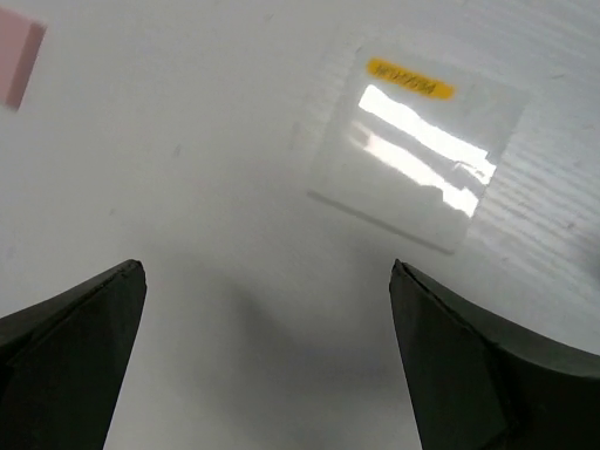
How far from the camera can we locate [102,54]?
0.824 ft

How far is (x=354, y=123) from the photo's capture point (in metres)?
0.22

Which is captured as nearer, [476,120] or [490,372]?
[490,372]

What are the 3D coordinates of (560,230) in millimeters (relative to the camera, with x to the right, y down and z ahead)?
(114, 2, 203)

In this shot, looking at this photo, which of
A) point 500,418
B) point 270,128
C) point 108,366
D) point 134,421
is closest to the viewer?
point 500,418

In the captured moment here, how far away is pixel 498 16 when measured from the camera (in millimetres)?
205

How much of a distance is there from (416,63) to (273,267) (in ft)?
0.39

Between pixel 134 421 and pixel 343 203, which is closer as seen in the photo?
pixel 343 203

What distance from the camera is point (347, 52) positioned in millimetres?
221

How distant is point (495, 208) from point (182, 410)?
7.52 inches

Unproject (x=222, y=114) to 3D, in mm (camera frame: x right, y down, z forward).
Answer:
(-40, -57, 236)

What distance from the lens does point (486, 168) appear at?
20.8 cm

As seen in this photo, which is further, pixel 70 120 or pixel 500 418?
pixel 70 120

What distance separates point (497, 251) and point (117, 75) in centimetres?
21.6

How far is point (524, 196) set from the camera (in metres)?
0.20

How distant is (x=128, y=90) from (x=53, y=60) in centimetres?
5.4

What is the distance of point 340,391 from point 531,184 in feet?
0.43

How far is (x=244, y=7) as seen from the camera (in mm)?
232

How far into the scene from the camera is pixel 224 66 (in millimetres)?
235

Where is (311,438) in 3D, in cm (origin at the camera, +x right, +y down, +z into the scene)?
(0.6, 10.8, 23.2)

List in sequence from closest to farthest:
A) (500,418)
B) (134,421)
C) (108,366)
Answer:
(500,418), (108,366), (134,421)

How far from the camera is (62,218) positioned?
0.856ft

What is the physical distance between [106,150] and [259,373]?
0.486 feet
